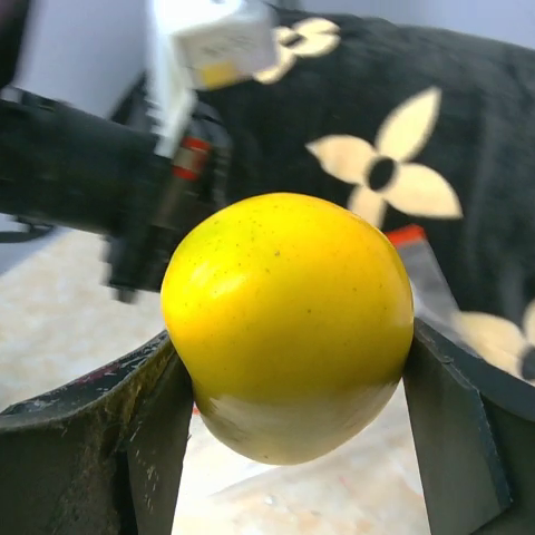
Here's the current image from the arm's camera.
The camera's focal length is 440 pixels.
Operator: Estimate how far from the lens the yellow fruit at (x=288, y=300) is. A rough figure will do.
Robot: 94 mm.
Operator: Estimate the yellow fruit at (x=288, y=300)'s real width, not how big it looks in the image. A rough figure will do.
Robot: 59 mm.
